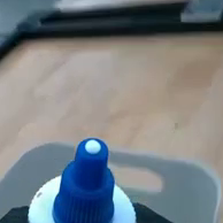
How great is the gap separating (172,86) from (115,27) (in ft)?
0.60

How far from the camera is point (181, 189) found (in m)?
0.23

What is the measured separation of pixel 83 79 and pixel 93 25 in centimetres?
13.5

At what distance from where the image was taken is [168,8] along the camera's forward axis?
58.8 cm

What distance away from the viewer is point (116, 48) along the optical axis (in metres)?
0.56

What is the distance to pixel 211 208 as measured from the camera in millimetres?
222

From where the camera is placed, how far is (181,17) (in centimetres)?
53.9

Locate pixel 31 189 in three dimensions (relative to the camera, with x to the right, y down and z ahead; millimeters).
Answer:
(-59, 58, 269)

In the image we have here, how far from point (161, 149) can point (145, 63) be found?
170mm

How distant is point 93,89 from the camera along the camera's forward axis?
0.48 metres

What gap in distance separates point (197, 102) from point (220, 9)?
17.4 centimetres

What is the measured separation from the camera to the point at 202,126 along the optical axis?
0.38 metres

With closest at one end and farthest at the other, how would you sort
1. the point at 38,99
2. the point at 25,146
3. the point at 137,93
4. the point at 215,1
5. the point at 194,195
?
the point at 194,195 → the point at 25,146 → the point at 137,93 → the point at 38,99 → the point at 215,1

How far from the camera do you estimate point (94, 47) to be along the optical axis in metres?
0.58

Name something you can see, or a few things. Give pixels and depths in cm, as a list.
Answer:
- blue-capped bottle [84, 221]: 8.2 cm

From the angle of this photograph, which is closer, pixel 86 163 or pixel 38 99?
pixel 86 163

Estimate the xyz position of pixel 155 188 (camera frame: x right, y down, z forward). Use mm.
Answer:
(28, 50, 248)

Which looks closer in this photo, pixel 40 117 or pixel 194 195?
pixel 194 195
